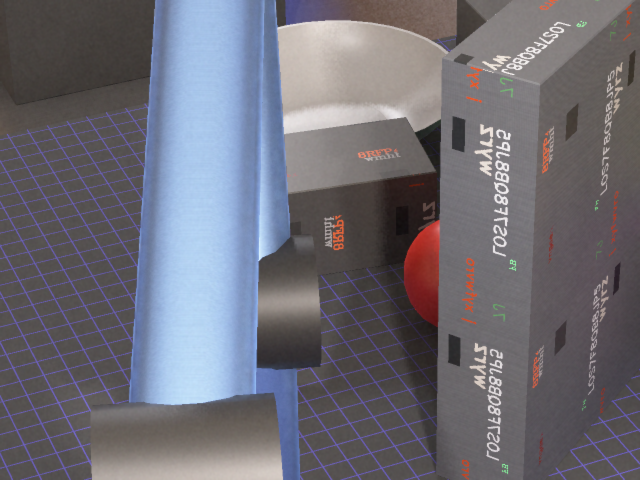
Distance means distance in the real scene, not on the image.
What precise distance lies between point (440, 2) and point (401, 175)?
223.0cm

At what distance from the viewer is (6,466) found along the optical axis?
1.241 m

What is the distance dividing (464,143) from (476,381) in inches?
5.96

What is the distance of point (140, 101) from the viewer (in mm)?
3304

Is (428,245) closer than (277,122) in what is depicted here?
No

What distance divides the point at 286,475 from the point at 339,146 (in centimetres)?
37.8

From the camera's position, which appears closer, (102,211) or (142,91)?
(102,211)

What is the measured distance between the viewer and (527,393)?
1.155 m

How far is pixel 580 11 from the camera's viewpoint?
1.114 meters

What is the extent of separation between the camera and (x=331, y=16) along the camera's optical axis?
139.18 inches

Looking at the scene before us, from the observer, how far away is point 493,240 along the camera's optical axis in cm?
111.5

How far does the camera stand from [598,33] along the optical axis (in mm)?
1094

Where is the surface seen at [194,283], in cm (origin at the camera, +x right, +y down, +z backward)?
(-5.1, 1.8, -84.9)

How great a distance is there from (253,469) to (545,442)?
1.445 ft

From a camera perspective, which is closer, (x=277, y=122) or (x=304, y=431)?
(x=277, y=122)

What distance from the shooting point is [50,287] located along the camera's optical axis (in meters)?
1.397

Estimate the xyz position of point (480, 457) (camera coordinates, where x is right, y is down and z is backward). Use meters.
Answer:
(0.092, 0.124, -1.199)
